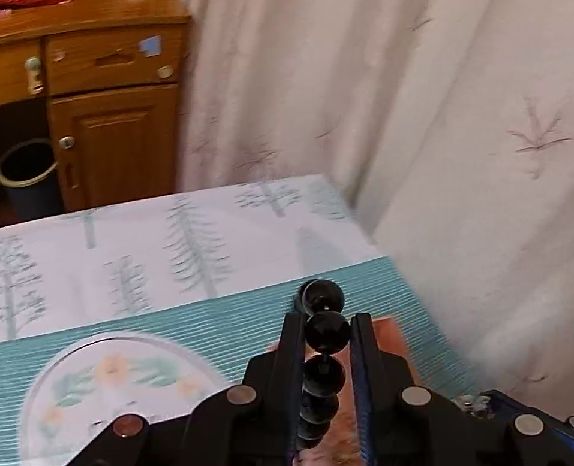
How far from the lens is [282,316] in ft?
1.17

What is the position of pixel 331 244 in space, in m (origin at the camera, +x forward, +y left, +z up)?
(0.439, -0.053, -0.014)

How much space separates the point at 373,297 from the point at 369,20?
13.15 inches

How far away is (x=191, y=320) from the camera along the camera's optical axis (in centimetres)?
33.1

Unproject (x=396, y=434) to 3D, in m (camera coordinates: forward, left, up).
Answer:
(0.070, -0.023, -0.044)

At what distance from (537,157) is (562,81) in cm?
6.8

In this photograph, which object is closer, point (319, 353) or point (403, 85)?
point (319, 353)

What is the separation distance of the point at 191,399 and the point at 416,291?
10.96 inches

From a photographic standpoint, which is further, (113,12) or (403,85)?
(113,12)

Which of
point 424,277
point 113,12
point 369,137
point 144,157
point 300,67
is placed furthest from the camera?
point 144,157

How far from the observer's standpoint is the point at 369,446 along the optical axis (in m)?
0.07

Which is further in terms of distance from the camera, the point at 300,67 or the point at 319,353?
the point at 300,67

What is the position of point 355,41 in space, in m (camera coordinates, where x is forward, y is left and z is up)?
(0.430, -0.085, 0.251)

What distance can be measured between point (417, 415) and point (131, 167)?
1.03m

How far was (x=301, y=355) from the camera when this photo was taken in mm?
102

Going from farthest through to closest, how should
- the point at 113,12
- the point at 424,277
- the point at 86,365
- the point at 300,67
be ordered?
the point at 113,12 → the point at 300,67 → the point at 424,277 → the point at 86,365

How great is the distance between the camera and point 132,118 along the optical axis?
864 millimetres

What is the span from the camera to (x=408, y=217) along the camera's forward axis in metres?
0.40

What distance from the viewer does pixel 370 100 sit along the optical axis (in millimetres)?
442

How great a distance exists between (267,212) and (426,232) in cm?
18.9

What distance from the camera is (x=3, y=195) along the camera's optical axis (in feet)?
3.21

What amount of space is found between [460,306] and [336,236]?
17.1 centimetres

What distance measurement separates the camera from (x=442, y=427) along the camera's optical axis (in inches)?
2.55
